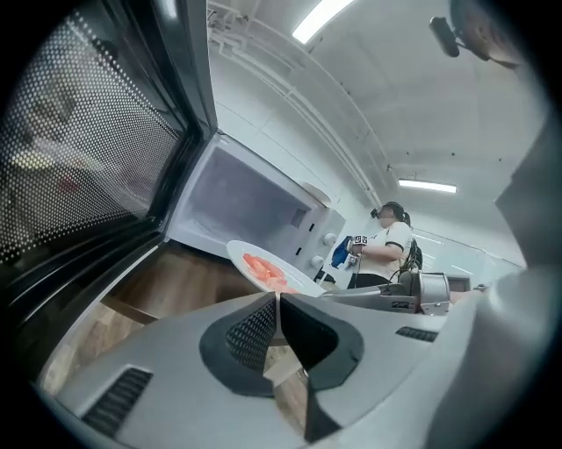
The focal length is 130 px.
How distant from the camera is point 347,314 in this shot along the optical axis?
63 millimetres

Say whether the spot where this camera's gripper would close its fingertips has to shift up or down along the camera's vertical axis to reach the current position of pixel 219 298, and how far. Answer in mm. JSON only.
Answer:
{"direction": "down", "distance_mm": 63}

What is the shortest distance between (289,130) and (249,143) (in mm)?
812

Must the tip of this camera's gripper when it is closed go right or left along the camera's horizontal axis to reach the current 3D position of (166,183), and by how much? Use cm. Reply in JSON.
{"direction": "left", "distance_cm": 17.2}

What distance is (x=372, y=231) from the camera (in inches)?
138.35

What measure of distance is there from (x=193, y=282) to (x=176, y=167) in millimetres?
179

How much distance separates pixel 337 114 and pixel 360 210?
276.8cm

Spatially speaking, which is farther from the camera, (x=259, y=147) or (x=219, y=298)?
(x=259, y=147)

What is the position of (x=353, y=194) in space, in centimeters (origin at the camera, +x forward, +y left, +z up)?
(338.8, -204.9, 84.7)

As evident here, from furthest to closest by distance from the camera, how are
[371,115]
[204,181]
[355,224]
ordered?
1. [355,224]
2. [371,115]
3. [204,181]

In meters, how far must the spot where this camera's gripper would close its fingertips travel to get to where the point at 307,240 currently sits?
0.27

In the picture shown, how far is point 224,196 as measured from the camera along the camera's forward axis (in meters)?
0.47

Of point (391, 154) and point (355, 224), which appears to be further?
point (355, 224)

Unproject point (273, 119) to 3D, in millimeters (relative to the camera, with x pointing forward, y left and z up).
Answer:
(1980, 116, 1853)

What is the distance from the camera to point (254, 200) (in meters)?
0.52

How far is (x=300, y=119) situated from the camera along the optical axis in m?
2.17

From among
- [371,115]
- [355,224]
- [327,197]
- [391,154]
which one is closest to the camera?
[327,197]

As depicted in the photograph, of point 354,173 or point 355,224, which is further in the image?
point 355,224

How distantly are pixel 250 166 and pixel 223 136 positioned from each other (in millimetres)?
79

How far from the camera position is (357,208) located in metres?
3.64

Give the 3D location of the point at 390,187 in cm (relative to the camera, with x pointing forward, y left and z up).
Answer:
(315.4, -322.4, 109.3)

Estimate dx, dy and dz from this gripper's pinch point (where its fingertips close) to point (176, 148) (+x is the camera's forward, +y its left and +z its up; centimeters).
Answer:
(2.8, 14.7, 15.6)

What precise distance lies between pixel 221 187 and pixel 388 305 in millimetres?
531

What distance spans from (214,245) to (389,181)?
4316mm

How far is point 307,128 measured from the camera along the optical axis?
2283 millimetres

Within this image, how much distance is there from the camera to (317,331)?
0.199 feet

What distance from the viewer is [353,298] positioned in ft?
0.38
